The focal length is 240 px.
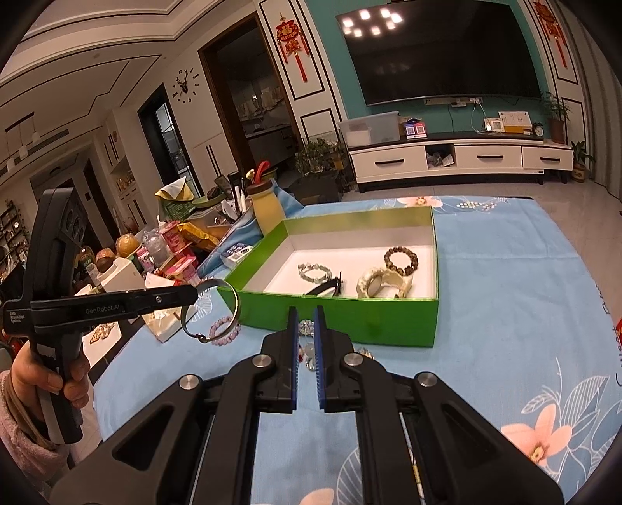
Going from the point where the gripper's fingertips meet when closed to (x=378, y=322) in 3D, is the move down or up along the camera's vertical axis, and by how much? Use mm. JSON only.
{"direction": "down", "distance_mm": 33}

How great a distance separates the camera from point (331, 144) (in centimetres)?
195.0

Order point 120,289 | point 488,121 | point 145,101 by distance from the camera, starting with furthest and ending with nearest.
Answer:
point 145,101 → point 488,121 → point 120,289

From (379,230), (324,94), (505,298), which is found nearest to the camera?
(505,298)

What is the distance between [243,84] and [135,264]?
4.203 m

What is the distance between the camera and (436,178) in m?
1.635

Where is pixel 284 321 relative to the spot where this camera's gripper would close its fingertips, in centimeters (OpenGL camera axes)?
(-2.9, -4.8, -15.5)

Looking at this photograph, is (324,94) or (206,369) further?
(324,94)

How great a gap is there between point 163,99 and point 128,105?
0.709 meters

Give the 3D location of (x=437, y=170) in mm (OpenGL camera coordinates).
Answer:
(995, 627, -1567)

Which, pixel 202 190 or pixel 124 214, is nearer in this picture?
pixel 202 190

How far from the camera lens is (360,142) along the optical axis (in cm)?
171.5

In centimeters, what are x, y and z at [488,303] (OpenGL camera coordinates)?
(22.3, -6.3, -22.9)

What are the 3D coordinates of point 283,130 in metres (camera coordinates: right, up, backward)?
(-0.412, 2.052, -3.643)

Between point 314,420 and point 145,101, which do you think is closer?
point 314,420

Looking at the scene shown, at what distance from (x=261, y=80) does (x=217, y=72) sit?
1.539m

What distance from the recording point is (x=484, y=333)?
0.200 meters

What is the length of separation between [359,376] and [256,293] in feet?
0.710

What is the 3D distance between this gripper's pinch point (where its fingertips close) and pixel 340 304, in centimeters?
10.4

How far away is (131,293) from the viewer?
130 millimetres

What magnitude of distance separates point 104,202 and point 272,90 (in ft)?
13.131

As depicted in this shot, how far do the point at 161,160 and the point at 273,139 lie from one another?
6.291 ft

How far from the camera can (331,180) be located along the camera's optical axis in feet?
5.981

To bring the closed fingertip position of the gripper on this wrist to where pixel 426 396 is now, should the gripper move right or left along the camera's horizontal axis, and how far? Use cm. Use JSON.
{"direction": "right", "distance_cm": 3.6}

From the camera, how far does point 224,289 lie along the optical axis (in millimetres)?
301

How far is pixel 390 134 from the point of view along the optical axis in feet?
5.241

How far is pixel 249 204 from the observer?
642 mm
